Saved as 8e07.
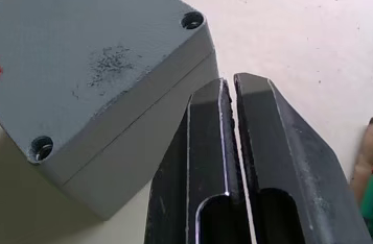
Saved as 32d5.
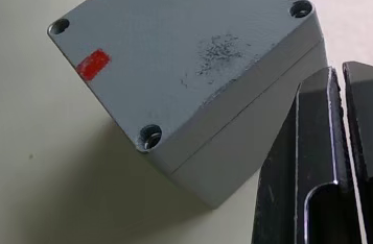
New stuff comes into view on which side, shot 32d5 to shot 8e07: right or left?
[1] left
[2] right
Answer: 2
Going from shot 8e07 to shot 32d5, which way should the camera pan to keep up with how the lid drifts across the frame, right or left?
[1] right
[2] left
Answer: 1
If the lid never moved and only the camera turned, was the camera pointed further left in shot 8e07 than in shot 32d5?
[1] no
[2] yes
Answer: 1
